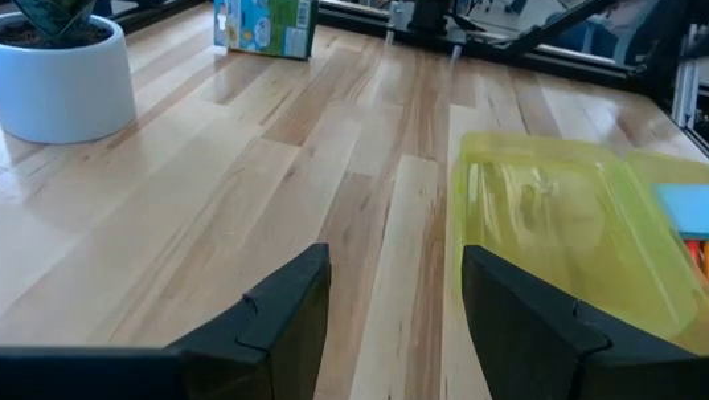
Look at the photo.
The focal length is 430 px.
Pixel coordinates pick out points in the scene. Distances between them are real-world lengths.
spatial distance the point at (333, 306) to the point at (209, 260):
80 mm
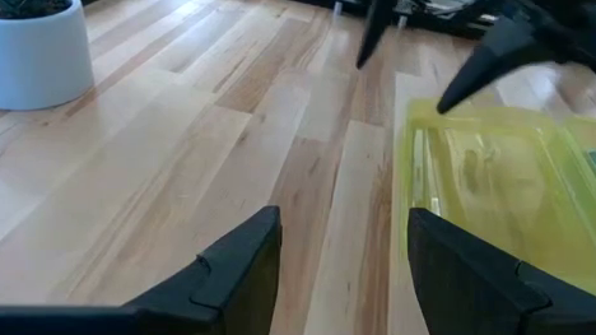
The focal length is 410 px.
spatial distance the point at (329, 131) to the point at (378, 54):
224 mm
